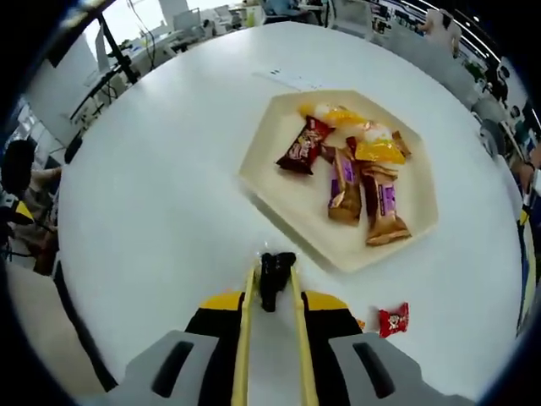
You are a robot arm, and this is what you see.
[request] distance from camera to the dark red packet @ (300, 145)? Roughly is fine.
[reply] 7 in
[request] Between pixel (414, 237) and pixel (282, 107), what's closest to the camera?
[reply] pixel (414, 237)
[request] How far does the small red wrapped candy @ (393, 319) sit from pixel (169, 107)? Roughly is fine.
[reply] 17 in
[request] the depth at the cream hexagonal tray @ (279, 190)? Roughly is fine.
[reply] 7 in
[request] Quick sanity check: the small red wrapped candy @ (393, 319) more than 2 in out from the camera?
[reply] yes
[request] Find the depth of pixel (169, 107). Roughly is fine.
[reply] 10 in
